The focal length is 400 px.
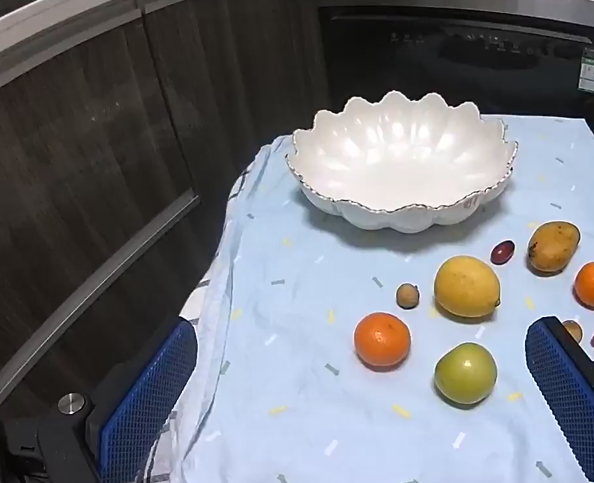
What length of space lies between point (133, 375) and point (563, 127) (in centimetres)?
67.5

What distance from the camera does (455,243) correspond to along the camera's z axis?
41.1cm

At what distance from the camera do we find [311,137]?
1.728 ft

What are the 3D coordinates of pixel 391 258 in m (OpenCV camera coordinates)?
(0.099, 0.019, 0.415)

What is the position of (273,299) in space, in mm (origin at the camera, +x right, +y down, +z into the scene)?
(-24, 58, 402)

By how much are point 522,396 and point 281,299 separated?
24.3cm

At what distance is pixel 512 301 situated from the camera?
33.8 centimetres

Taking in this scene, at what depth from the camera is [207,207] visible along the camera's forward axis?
0.734 m

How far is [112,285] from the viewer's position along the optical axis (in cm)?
59.5

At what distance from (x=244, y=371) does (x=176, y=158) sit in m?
0.418

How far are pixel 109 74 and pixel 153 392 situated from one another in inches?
20.96

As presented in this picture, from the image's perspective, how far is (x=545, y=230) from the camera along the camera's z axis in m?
0.352

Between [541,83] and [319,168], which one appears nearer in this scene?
[319,168]

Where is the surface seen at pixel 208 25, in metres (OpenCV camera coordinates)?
(-0.162, -0.355, 0.594)

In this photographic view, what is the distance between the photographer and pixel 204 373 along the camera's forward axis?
34.5 centimetres

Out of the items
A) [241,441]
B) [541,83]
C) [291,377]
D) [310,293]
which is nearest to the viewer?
[241,441]

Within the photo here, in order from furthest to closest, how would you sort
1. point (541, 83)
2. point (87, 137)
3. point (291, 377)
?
point (541, 83), point (87, 137), point (291, 377)

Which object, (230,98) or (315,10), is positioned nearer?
(230,98)

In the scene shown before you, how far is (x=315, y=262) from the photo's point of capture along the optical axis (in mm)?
431

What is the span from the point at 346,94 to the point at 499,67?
353mm

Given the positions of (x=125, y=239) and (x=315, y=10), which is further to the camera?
(x=315, y=10)

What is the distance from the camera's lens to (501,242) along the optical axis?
0.394 m

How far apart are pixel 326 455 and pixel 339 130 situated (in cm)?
42.8
